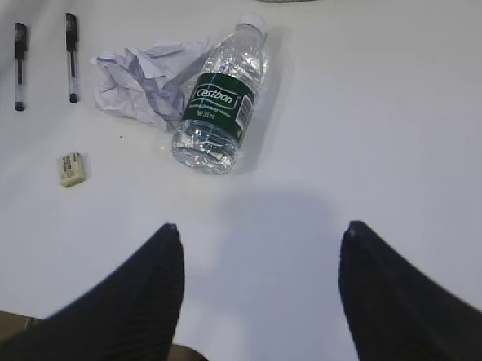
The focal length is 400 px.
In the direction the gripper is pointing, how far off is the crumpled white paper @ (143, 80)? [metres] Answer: 0.258 metres.
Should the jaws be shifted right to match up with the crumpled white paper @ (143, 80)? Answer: No.
